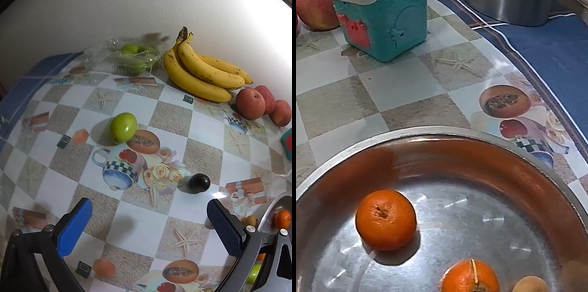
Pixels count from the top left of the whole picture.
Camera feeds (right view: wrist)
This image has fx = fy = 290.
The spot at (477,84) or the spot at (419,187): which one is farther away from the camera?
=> The spot at (477,84).
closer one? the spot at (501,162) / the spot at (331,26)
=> The spot at (501,162).
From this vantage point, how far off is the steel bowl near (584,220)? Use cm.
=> About 17.8 cm.
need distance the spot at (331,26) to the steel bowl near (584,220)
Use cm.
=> About 33.4 cm.
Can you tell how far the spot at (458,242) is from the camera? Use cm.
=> About 19.5 cm.
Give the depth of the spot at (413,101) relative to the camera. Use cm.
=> About 26.0 cm.
